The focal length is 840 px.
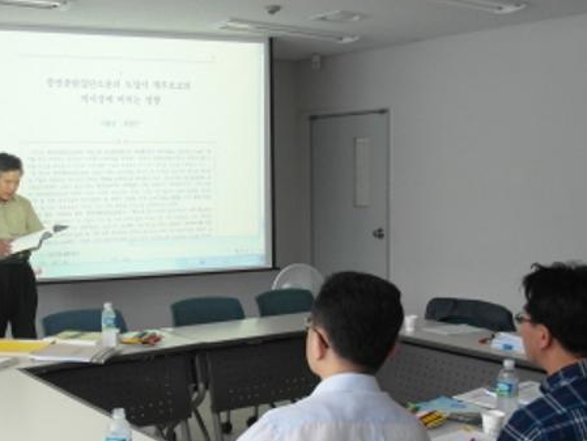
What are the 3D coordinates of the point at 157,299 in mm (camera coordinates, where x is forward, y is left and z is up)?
(6991, 1143, -660)

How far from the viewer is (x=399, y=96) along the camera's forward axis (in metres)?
7.11

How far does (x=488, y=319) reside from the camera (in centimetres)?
466

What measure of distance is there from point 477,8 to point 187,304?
8.70ft

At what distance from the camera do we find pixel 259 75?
6553 mm

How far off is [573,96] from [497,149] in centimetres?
71

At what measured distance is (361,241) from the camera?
7556 mm

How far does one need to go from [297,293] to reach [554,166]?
213cm

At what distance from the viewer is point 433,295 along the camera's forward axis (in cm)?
688

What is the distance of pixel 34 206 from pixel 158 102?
117 centimetres

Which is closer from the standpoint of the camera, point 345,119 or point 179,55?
point 179,55

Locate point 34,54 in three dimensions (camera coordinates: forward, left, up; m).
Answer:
(5.73, 1.78, 1.14)

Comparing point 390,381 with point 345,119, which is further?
point 345,119

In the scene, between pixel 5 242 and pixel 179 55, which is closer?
pixel 5 242

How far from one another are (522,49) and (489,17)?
0.45m

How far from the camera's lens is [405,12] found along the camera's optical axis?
18.5 feet

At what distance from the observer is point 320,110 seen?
7.91 m

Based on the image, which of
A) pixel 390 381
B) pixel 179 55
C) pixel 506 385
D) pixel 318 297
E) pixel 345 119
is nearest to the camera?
pixel 318 297

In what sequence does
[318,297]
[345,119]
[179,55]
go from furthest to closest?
[345,119]
[179,55]
[318,297]

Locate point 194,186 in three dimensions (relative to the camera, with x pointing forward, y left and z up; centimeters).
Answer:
(635, 76, 26)

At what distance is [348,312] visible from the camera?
1.69 m

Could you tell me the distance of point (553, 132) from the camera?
599cm

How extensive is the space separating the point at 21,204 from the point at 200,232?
1.55 metres
